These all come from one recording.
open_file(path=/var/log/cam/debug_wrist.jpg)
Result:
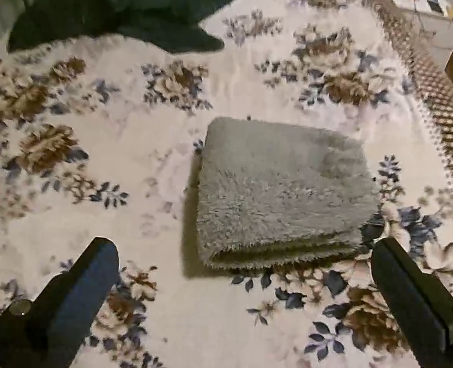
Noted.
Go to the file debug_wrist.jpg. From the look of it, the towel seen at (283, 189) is 579 millimeters from the camera.
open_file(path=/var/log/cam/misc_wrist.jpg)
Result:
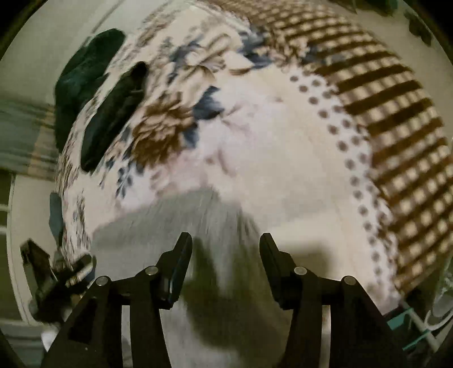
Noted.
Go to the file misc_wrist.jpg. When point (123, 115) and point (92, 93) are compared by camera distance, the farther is point (92, 93).
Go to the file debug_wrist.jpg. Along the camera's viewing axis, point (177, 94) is 964 millimeters out.
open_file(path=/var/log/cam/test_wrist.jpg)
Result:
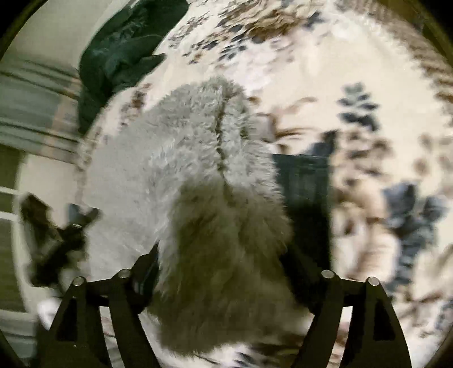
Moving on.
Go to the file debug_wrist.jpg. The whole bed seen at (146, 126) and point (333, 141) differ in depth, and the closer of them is point (333, 141).
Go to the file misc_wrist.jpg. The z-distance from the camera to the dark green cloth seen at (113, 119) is 303 millimeters.
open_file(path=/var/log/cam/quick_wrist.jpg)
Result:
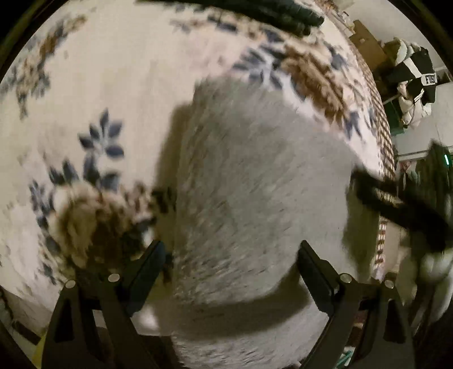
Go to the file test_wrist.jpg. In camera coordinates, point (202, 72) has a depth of 261 millimeters.
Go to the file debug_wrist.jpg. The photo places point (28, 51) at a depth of 1165 millimeters.
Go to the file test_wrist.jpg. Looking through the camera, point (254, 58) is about 197 millimeters away.
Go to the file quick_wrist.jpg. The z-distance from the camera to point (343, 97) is 296 millimeters.
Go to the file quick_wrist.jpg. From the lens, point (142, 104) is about 175 millimeters away.
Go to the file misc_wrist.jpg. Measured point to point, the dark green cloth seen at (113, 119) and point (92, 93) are 887 millimeters apart.
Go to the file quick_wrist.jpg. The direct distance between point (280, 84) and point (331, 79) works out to 180 millimeters.
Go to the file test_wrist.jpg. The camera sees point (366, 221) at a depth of 105 millimeters.
